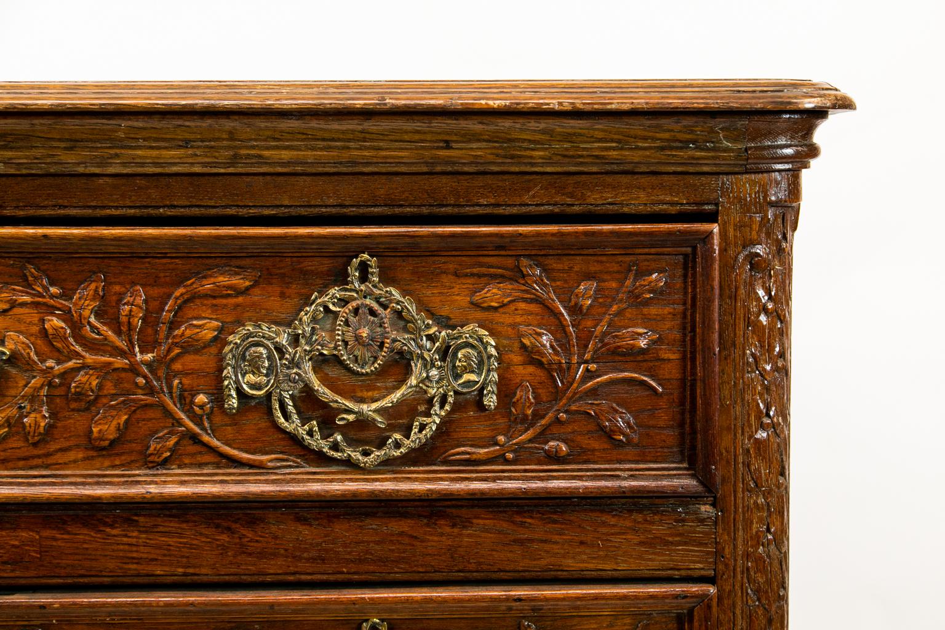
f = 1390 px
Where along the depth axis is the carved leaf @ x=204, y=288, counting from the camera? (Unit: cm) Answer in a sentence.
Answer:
The z-distance from the camera to the carved leaf @ x=204, y=288 is 86.5 cm.
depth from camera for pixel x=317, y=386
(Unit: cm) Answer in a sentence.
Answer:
From where the picture was taken, pixel x=317, y=386 is about 86.4 cm away.
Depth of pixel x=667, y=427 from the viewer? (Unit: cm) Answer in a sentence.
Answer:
The camera sees pixel x=667, y=427 at a depth of 88.5 cm.
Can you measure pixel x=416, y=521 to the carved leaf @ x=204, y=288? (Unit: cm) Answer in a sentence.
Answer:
Going straight from pixel x=416, y=521 to the carved leaf @ x=204, y=288 covers 19.9 cm.
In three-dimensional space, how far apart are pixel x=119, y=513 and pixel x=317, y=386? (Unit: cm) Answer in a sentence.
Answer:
The Euclidean distance from pixel x=119, y=513 to pixel x=317, y=386 measures 15.2 cm.
